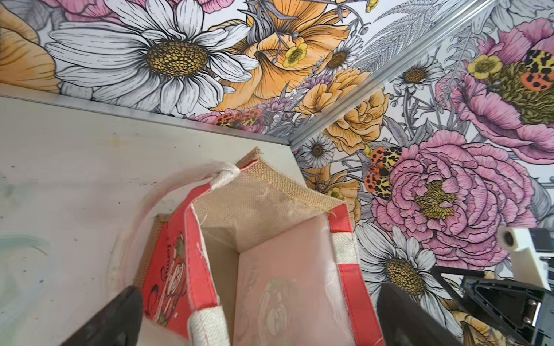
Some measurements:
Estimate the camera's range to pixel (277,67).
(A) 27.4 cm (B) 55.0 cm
B
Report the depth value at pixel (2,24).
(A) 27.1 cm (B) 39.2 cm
A
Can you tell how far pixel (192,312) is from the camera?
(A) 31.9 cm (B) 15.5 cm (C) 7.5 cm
B
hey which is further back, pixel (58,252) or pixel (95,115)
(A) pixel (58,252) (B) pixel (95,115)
B
